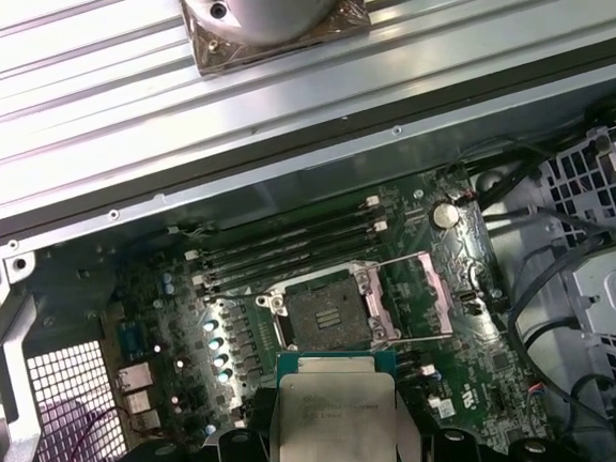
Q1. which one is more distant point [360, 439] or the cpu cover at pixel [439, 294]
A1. That's the cpu cover at pixel [439, 294].

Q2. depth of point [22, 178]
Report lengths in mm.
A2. 374 millimeters from the camera.

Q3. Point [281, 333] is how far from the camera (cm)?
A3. Depth: 33.2 centimeters.

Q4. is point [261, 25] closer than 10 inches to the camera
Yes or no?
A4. no

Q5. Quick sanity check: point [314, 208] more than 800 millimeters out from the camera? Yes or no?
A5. no

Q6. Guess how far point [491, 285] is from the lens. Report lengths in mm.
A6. Maybe 335 millimeters.

